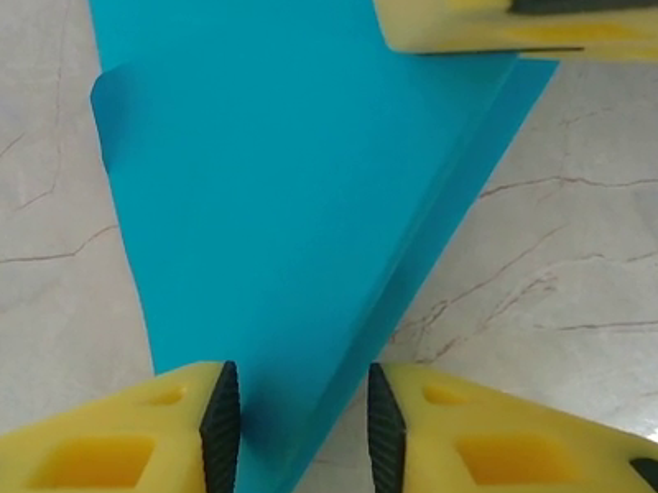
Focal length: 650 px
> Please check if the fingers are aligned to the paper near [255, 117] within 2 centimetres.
No
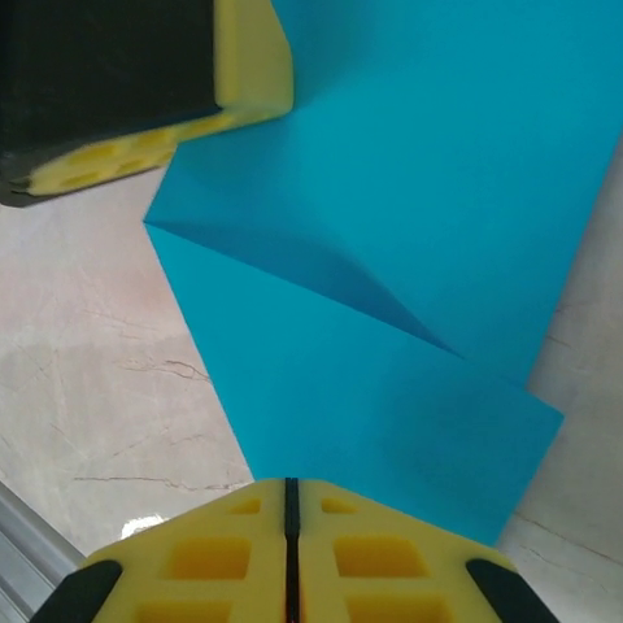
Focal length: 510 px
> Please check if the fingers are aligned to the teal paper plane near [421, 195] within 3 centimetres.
No
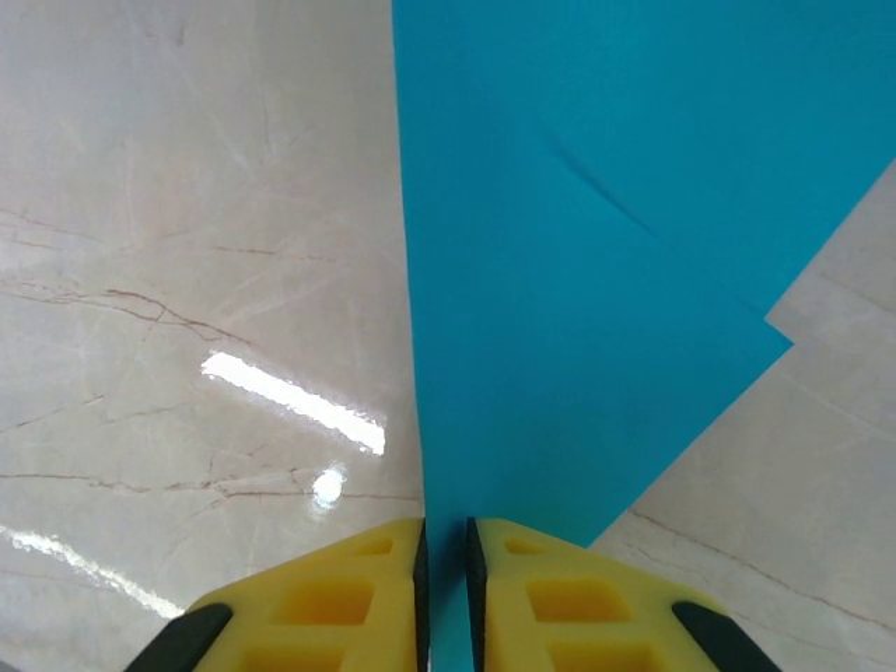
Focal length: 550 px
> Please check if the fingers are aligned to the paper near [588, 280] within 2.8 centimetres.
No
